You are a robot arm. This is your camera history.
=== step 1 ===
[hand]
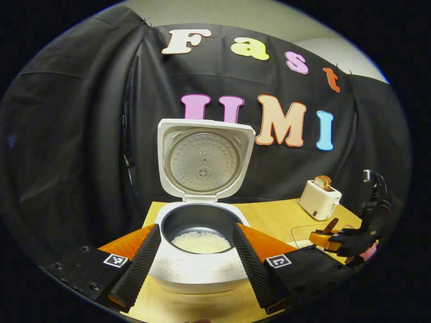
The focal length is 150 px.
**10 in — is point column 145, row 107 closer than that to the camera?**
No.

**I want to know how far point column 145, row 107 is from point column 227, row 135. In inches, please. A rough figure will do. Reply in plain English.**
Straight line: 18 in.

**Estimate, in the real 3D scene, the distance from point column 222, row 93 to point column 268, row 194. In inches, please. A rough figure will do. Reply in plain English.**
Estimated: 26 in.

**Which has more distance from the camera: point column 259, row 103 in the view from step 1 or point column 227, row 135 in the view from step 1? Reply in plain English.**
Point column 259, row 103 in the view from step 1 is further.

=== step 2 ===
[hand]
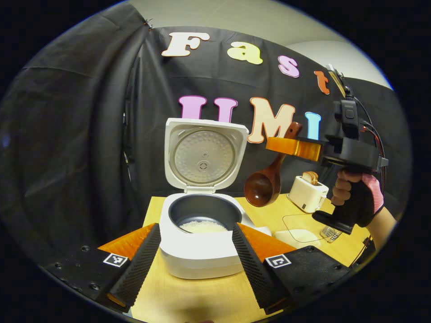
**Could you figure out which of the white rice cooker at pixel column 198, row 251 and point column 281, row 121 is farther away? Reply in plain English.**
My answer is point column 281, row 121.

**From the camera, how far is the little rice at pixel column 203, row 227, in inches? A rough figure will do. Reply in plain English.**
About 15 in from the camera.

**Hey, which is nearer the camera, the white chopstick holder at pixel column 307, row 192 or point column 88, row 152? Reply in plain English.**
The nearer one is point column 88, row 152.

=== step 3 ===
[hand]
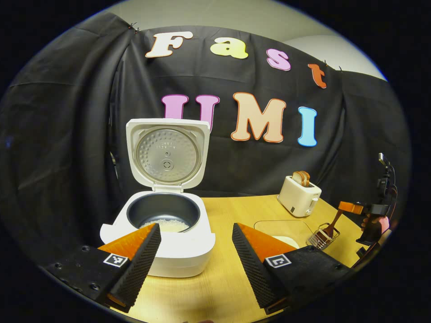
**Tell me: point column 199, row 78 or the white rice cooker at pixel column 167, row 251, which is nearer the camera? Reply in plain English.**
Pretty sure it's the white rice cooker at pixel column 167, row 251.

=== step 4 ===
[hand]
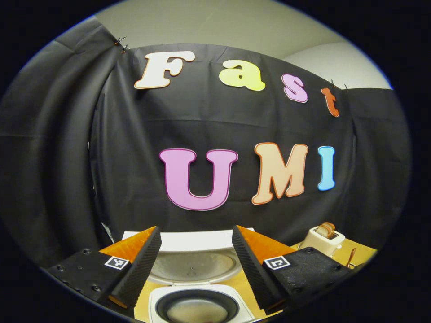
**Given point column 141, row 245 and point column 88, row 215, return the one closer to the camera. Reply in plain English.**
Point column 141, row 245 is closer to the camera.

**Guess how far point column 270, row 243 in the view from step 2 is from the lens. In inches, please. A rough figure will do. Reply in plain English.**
It's about 4 in away.

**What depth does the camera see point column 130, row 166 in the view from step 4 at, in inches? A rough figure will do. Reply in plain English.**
Estimated at 18 in.

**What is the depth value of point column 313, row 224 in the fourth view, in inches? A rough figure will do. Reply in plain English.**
Roughly 24 in.

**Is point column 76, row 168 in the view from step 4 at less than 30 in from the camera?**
Yes.

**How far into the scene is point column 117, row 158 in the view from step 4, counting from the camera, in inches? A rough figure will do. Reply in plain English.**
17 in or so.

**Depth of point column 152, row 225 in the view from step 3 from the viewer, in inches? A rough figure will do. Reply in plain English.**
I'd estimate 5 in.

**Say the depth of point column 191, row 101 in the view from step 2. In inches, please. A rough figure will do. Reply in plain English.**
It's roughly 26 in from the lens.

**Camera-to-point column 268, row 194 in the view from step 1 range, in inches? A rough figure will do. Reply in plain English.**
Close to 31 in.

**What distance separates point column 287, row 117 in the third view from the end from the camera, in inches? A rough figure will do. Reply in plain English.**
29 in, roughly.

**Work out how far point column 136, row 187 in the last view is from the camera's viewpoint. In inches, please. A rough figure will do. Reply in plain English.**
I'd estimate 18 in.

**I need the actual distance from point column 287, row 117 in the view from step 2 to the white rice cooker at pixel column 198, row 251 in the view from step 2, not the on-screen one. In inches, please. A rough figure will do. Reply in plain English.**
About 34 in, straight-line.

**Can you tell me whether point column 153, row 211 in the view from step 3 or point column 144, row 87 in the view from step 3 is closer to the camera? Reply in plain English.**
Point column 153, row 211 in the view from step 3 is the nearer one.

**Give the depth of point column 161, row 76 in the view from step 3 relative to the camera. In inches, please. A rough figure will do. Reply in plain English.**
23 in.

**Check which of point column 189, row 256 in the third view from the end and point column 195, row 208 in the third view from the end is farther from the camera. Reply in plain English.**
The farther one is point column 195, row 208 in the third view from the end.

